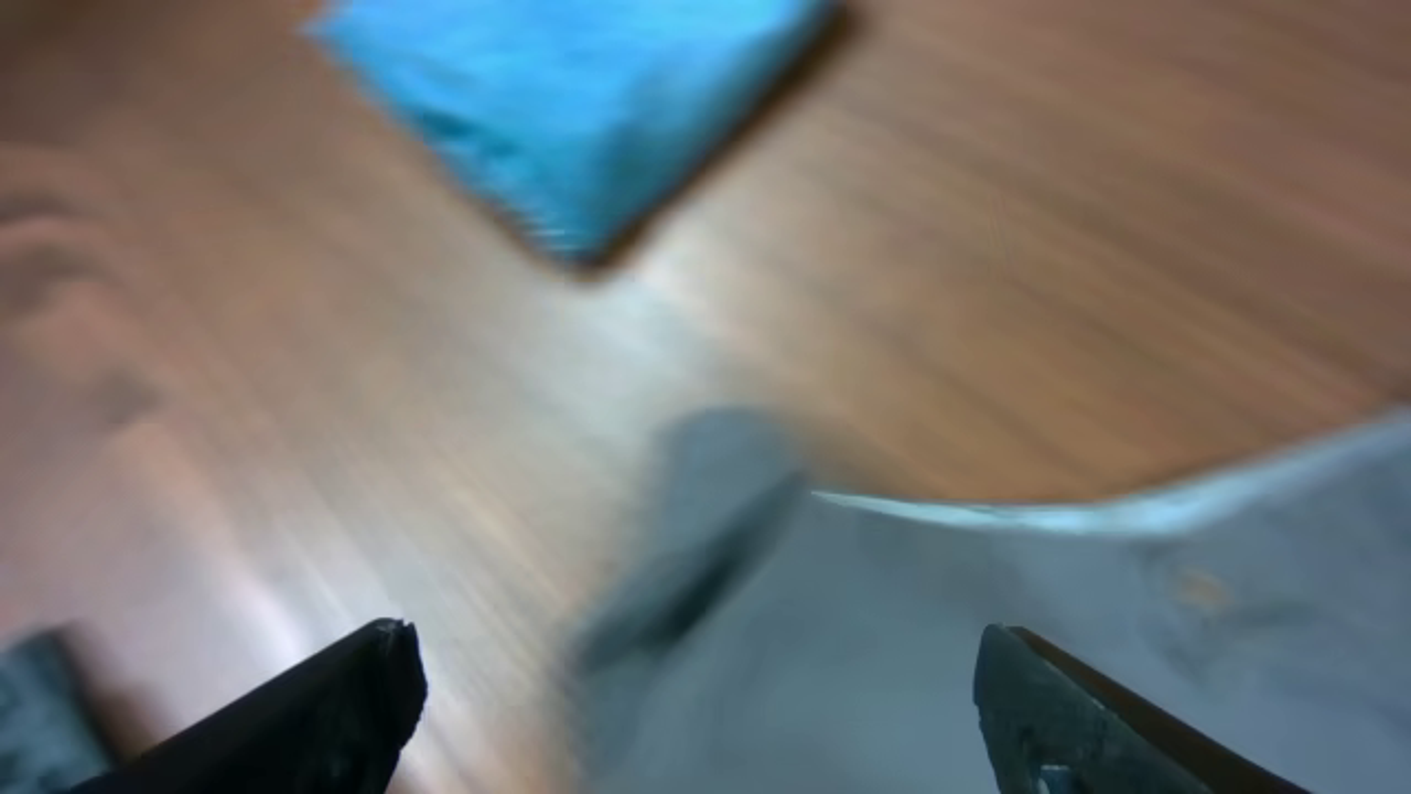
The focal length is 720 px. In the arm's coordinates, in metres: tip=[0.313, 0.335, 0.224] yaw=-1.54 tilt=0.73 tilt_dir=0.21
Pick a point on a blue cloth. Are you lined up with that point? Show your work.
Blue cloth: at (569, 98)
Going straight down, the gripper lands at: (785, 624)
Error right in the picture ≈ -0.095 m
Error up in the picture ≈ 0.246 m
Picture right, in the arm's axes = (cos(yaw), sin(yaw)) = (cos(-1.54), sin(-1.54)) = (0.031, -1.000)
Picture up, in the arm's axes = (-sin(yaw), cos(yaw)) = (1.000, 0.031)
Move = error right × picture right + error up × picture up = -0.095 × (0.031, -1.000) + 0.246 × (1.000, 0.031) = (0.243, 0.103) m
New position = tip + move = (0.313, 0.335) + (0.243, 0.103) = (0.556, 0.438) m
Length of the move = √(0.243² + 0.103²) = 0.264 m
Lined up (within 0.02 m)? 0.264 ≥ 0.02, so no
